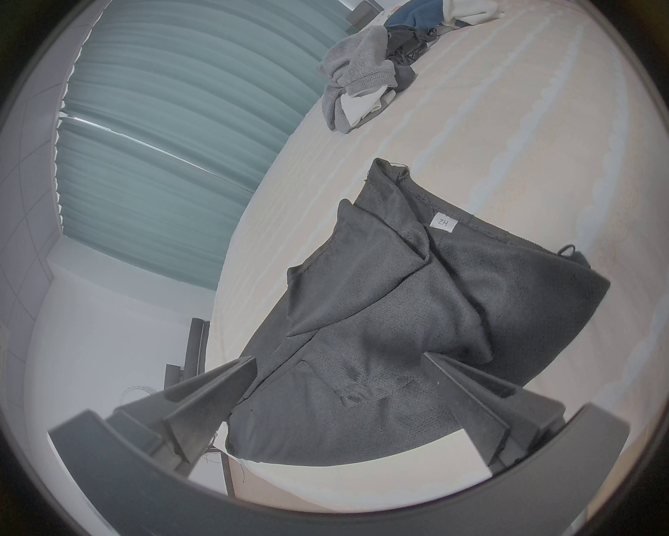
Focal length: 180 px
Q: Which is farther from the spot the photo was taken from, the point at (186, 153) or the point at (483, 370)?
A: the point at (186, 153)
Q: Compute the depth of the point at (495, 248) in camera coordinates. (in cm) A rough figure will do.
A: 9 cm
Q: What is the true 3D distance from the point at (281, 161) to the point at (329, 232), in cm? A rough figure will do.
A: 80 cm
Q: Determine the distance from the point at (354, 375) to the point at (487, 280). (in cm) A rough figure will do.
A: 11 cm
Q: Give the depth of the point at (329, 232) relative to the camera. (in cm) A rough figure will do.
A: 24 cm
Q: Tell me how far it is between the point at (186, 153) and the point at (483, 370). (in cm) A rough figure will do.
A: 186 cm
